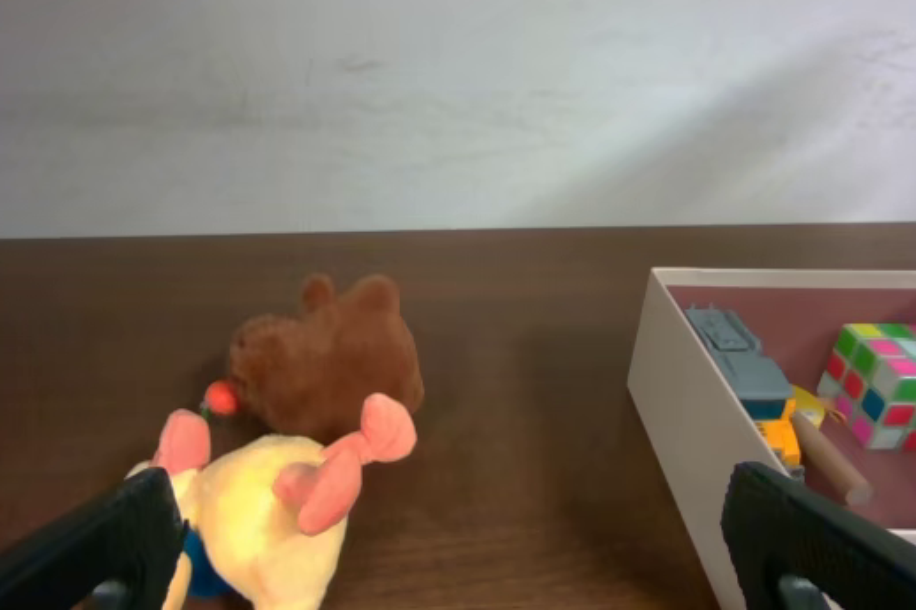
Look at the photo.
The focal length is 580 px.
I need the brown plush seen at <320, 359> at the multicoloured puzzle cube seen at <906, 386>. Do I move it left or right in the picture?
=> right
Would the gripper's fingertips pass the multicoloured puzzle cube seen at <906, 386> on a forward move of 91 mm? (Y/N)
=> N
